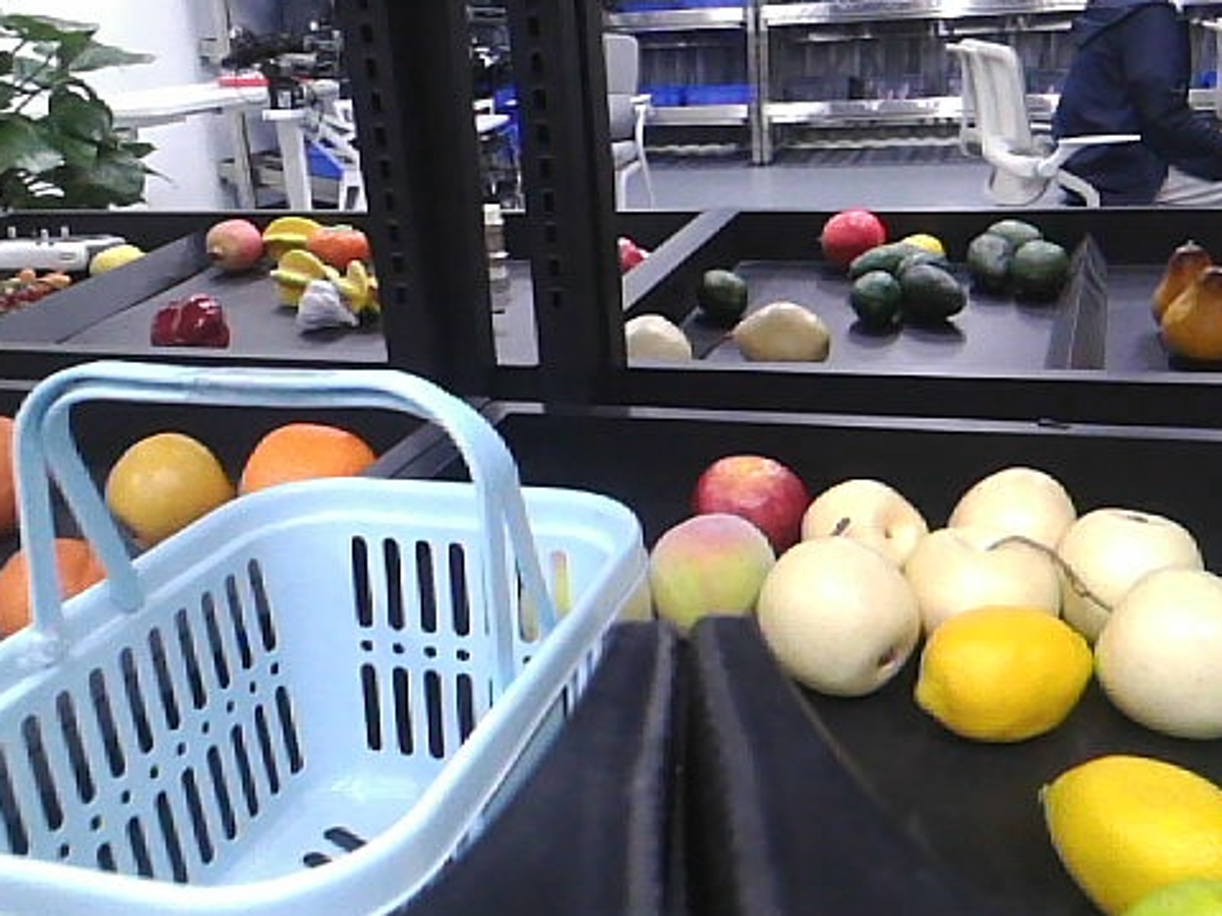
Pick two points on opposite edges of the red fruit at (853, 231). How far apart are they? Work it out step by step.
True size ≈ 7.9 cm
Endpoints: (821, 252), (875, 218)
Size in the image = √((875 - 821)² + (252 - 218)²) = 64 px
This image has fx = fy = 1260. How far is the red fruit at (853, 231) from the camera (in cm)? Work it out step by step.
Distance from the camera = focal length · true size / size in the image = 1260 · 7.9 / 64 = 155.5 cm
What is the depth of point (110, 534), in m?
0.489
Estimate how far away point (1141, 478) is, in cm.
84.6
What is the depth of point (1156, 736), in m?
0.629
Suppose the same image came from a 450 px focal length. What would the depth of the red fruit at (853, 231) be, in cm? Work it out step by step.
Distance from the camera = focal length · true size / size in the image = 450 · 7.9 / 64 = 55.5 cm
